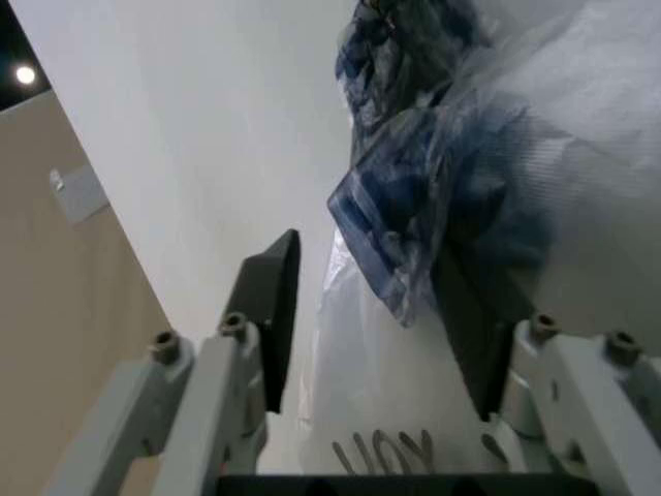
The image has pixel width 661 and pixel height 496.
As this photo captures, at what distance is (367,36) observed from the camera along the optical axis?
0.139 meters

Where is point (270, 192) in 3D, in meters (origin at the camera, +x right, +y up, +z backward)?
(-0.050, 0.038, -0.295)

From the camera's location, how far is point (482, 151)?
0.111 meters

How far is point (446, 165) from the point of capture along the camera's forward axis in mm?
110

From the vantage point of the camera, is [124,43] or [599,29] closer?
[599,29]

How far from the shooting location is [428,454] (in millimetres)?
180

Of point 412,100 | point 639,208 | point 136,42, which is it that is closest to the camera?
point 639,208

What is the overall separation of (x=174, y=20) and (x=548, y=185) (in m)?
0.334

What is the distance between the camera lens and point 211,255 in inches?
17.98

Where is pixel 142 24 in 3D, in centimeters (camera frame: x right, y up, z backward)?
(-20.3, 18.7, -36.5)

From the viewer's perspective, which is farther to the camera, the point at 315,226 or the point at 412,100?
the point at 315,226

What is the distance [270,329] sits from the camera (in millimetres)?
93

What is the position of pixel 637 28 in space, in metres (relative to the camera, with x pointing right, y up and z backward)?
(0.084, 0.045, -0.090)

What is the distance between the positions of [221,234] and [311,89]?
9.04 inches

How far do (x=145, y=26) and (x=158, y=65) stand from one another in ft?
0.102

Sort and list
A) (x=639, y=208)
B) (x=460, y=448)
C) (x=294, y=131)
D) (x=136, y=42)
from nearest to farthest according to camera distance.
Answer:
(x=639, y=208) → (x=460, y=448) → (x=294, y=131) → (x=136, y=42)

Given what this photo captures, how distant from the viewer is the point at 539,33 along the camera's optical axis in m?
0.110

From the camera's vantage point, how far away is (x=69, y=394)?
1636 millimetres

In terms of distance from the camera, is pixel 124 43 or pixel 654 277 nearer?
pixel 654 277

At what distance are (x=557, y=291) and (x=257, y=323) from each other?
3.89 inches

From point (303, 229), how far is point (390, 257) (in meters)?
0.160

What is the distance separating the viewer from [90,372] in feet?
5.553
